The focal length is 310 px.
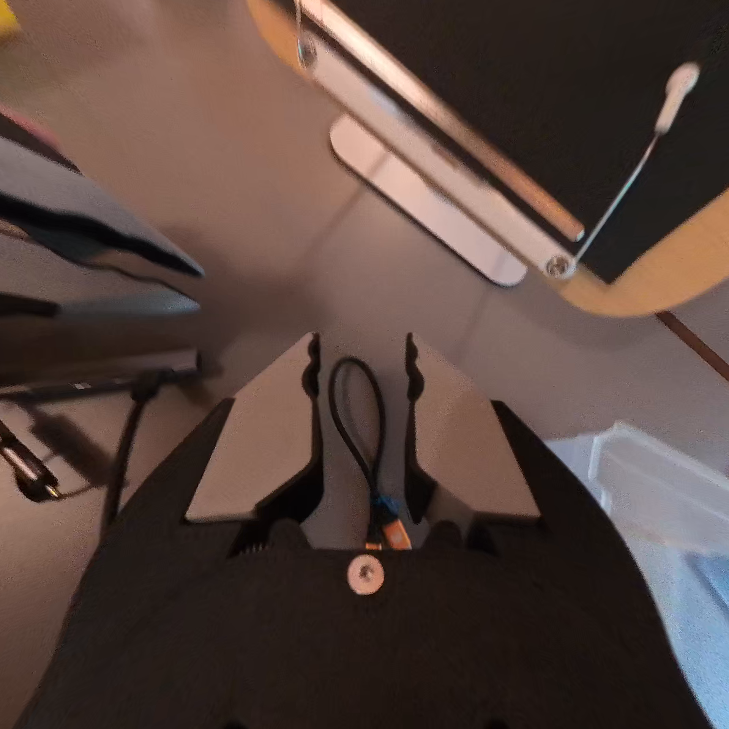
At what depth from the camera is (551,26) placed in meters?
0.15

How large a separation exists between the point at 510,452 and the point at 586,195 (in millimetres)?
180

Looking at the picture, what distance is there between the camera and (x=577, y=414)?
0.27m

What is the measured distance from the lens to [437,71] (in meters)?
0.17

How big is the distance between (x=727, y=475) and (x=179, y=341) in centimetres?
50.0

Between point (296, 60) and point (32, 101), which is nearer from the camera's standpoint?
point (296, 60)

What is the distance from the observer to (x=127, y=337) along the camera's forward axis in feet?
0.66

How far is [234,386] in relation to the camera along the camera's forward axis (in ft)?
0.69

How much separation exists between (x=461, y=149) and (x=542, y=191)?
5.4 cm

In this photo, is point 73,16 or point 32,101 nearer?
point 32,101

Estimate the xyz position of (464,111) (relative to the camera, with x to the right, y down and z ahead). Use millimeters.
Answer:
(57, -145, 175)

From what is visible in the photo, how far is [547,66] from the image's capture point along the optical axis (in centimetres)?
15.5

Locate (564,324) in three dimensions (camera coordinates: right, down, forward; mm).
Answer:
(194, -39, 297)

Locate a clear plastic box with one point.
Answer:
(650,473)

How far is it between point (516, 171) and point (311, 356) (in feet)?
0.56

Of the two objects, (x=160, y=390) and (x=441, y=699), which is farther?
(x=160, y=390)

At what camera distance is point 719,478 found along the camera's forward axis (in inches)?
6.21

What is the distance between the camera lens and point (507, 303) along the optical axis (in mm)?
287
